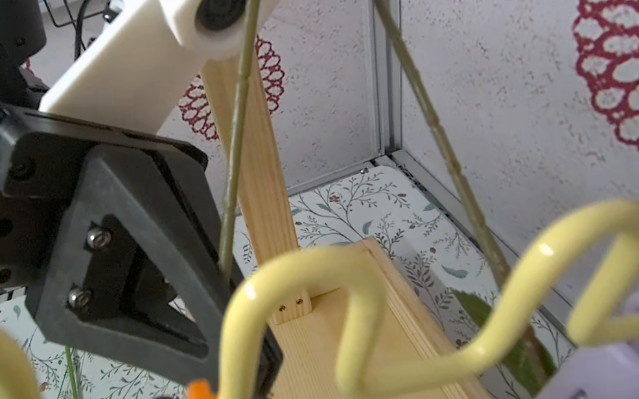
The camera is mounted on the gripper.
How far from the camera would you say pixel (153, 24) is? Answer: It's 13.1 centimeters away.
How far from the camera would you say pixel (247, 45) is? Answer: It's 13.6 centimeters away.
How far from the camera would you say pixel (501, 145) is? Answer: It's 56.3 centimeters away.
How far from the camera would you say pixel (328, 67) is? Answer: It's 69.3 centimeters away.
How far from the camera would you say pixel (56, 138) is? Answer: It's 11.5 centimeters away.
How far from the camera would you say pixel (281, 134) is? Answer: It's 72.7 centimeters away.
